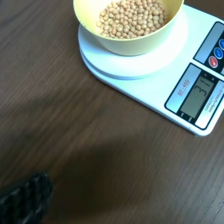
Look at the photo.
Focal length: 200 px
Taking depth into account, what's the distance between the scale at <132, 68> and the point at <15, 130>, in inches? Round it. 7 inches.
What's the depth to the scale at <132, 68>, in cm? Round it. 24 centimetres.
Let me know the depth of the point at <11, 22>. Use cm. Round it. 36 centimetres.
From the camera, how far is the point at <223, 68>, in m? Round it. 0.23 metres.
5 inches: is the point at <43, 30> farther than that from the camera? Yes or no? Yes.
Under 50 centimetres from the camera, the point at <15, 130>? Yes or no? Yes.
